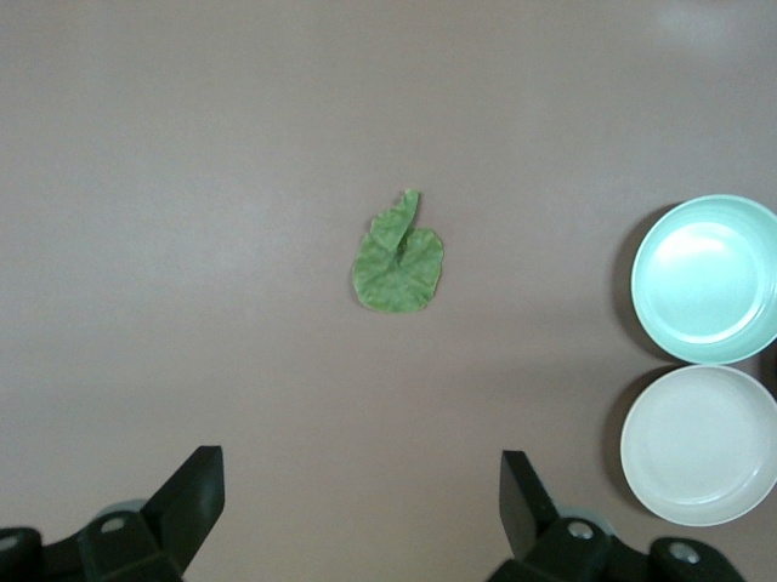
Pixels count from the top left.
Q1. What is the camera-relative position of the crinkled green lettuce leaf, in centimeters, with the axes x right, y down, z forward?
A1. (0.6, -3.6, 56.3)

